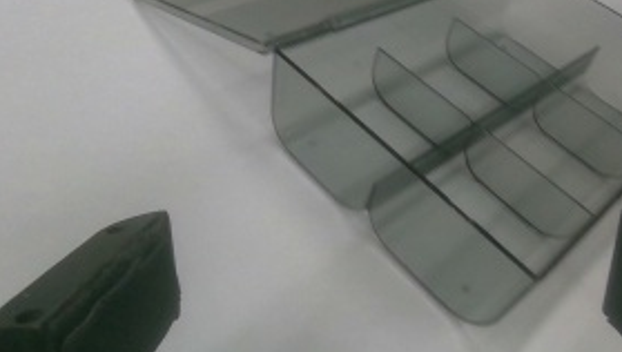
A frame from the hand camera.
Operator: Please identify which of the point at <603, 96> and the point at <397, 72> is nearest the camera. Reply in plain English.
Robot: The nearer one is the point at <397, 72>.
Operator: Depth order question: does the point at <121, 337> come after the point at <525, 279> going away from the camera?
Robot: no
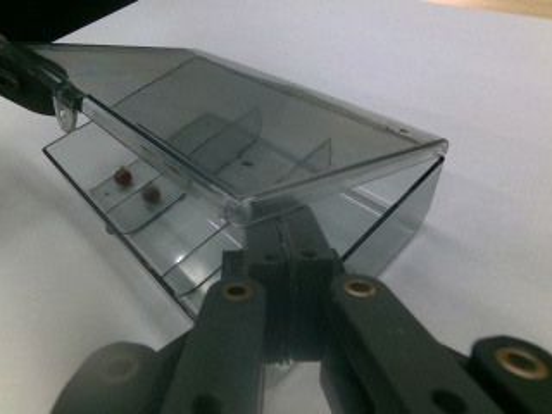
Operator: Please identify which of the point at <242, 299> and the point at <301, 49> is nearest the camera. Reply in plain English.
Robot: The nearer one is the point at <242, 299>.
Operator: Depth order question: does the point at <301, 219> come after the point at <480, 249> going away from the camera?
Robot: no
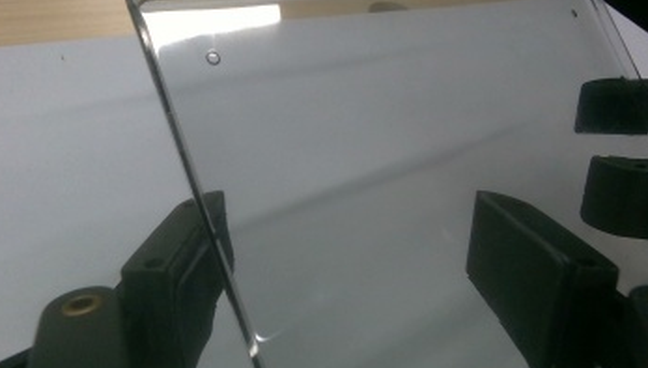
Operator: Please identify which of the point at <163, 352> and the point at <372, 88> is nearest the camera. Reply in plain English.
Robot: The nearer one is the point at <163, 352>.
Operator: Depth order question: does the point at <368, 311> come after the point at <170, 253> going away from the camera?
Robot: yes
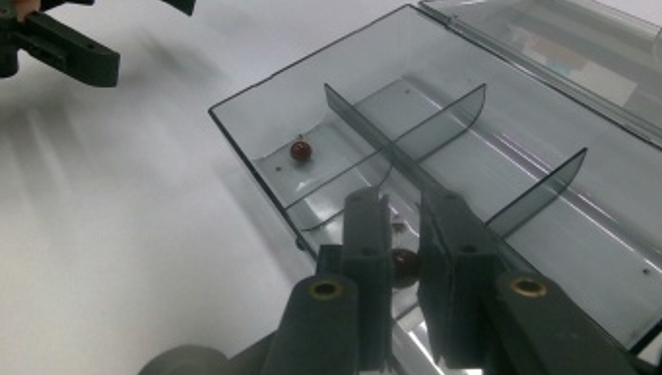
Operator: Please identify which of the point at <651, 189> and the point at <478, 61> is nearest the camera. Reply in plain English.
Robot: The nearer one is the point at <651, 189>.
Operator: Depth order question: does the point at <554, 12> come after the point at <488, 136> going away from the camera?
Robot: yes
